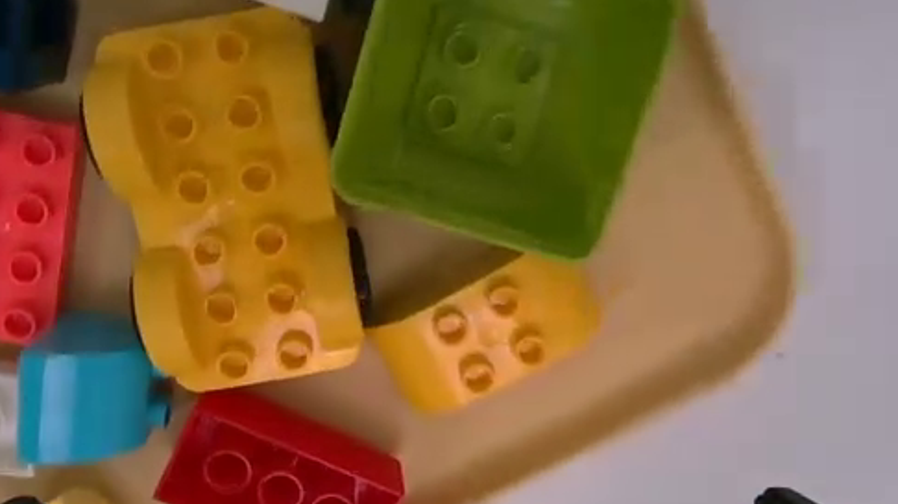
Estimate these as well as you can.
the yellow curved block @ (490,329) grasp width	3 centimeters.
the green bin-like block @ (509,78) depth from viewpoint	18 centimeters.
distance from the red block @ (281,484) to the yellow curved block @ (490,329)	7 centimeters.
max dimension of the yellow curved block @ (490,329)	6 centimeters.
